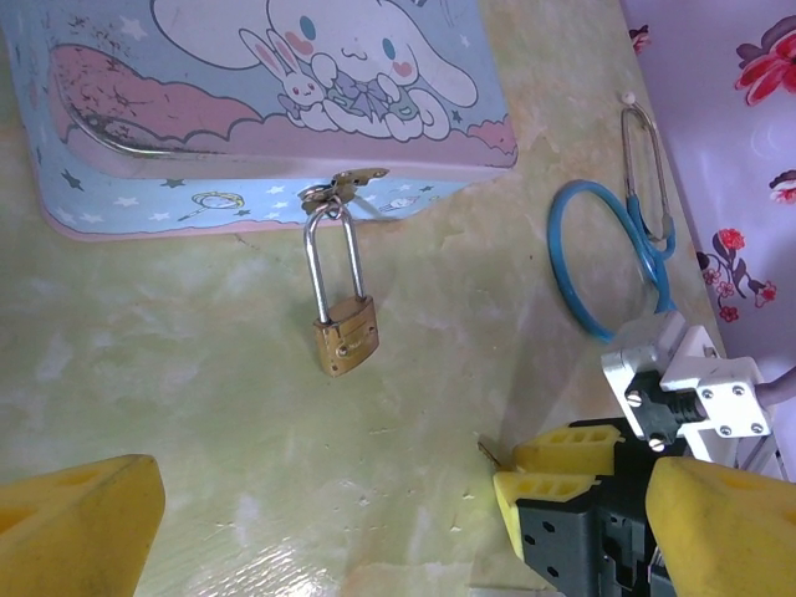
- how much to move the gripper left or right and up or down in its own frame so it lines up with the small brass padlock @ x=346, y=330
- The gripper should go 2.5 cm left and 3.9 cm down.
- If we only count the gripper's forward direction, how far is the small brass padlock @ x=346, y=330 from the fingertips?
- Approx. 10.3 cm.
